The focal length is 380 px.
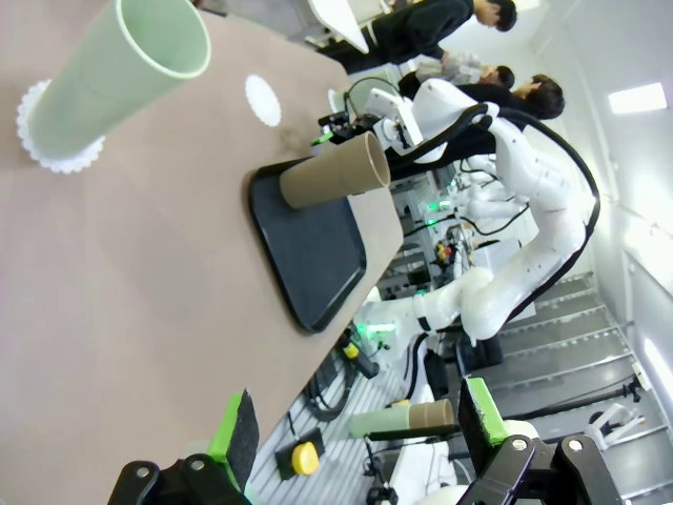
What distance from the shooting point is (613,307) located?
12.027ft

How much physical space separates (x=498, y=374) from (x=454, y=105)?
3912mm

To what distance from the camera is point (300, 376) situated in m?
0.52

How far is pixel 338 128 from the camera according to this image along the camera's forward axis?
2.022 feet

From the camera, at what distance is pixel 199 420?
34.7cm

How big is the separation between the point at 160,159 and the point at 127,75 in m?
0.20

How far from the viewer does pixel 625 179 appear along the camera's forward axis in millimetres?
2896

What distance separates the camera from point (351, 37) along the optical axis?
136.6cm

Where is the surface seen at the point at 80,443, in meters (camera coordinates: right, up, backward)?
(-0.201, -0.145, -0.228)

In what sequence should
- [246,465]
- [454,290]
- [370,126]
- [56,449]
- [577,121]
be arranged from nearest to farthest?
[246,465], [56,449], [370,126], [454,290], [577,121]

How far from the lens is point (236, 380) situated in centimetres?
40.9

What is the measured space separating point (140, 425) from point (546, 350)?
4.34 meters

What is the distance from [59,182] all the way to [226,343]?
0.811 ft

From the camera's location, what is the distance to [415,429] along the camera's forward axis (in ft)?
2.50

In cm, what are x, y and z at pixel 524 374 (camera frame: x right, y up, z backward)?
(201.9, -124.2, -366.2)

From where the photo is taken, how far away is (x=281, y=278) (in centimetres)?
52.0

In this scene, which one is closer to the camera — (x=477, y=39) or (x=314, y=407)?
(x=314, y=407)

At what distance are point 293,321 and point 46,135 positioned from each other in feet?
1.32

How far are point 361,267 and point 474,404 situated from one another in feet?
2.28

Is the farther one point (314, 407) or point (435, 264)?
point (435, 264)

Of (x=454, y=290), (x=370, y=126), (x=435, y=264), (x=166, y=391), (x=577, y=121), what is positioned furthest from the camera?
(x=577, y=121)

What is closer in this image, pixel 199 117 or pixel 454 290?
pixel 199 117

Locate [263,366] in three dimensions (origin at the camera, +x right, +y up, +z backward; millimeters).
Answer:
(-91, -135, -460)
